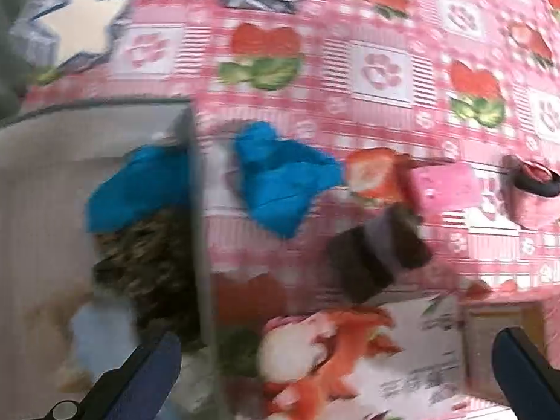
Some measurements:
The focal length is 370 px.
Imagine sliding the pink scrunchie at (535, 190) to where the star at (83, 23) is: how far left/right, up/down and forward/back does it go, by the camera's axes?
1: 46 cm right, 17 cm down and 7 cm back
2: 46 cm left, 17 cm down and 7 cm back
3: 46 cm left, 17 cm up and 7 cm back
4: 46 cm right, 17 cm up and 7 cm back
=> 3
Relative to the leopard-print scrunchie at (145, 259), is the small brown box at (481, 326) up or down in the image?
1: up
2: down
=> 2
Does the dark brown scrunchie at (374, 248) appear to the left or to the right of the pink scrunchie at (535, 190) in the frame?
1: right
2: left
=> 2
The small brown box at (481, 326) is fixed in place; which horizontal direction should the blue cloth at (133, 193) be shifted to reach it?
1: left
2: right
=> 2
